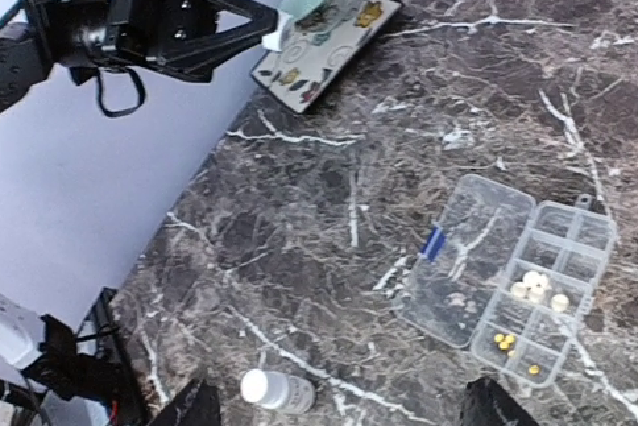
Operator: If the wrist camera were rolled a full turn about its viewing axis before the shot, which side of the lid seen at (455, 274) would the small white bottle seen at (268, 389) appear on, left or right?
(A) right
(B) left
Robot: B
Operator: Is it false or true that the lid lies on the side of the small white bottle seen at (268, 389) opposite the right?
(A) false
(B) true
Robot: A
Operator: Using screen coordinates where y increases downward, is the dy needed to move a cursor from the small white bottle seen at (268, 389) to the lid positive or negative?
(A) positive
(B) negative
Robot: B
